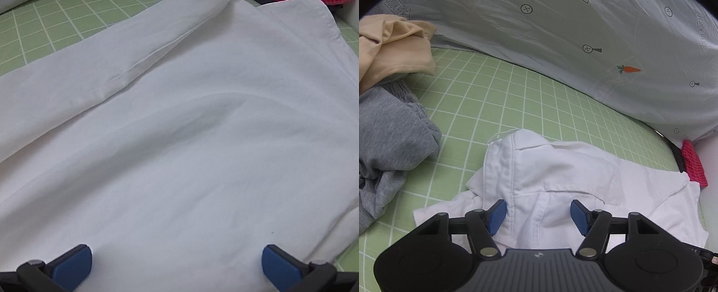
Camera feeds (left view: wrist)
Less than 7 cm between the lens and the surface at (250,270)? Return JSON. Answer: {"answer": false}
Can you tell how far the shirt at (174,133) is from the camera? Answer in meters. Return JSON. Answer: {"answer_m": 0.208}
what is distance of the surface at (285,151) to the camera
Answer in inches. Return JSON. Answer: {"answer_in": 8.4}
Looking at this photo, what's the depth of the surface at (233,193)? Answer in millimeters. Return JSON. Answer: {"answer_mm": 186}
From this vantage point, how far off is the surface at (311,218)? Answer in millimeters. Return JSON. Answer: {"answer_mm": 182}
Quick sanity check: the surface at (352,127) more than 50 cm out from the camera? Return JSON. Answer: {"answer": false}
